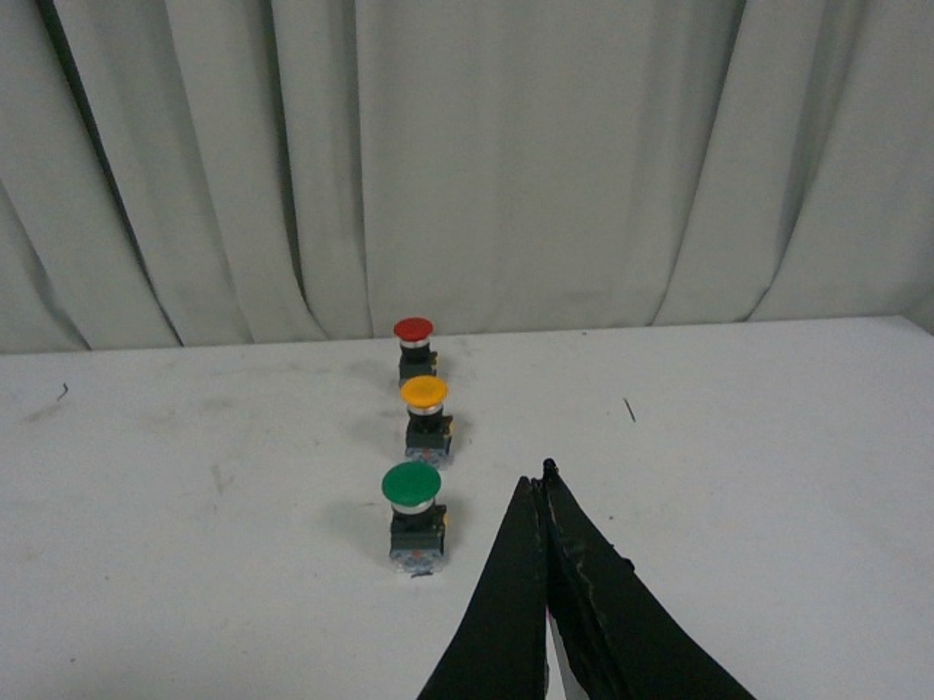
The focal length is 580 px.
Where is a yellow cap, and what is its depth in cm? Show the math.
Location: (423, 393)
Edges: (401, 397), (445, 386)
Span in pixels = sqrt((445 - 401)^2 + (397 - 386)^2) = 45 px
Real span: about 3.6 cm
Distance from the camera = focal length * real span / span in pixels = 580 * 3.6 / 45 = 46.4 cm
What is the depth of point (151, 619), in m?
0.379
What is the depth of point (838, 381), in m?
0.590
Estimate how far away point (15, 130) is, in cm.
53.6
